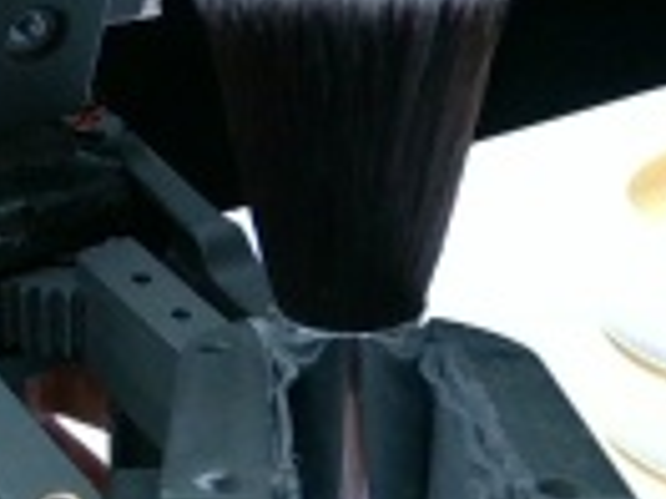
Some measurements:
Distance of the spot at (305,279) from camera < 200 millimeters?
yes

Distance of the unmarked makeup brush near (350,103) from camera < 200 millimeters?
yes

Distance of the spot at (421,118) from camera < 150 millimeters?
yes

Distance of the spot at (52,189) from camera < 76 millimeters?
no

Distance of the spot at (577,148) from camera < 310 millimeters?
no

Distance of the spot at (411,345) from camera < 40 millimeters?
no

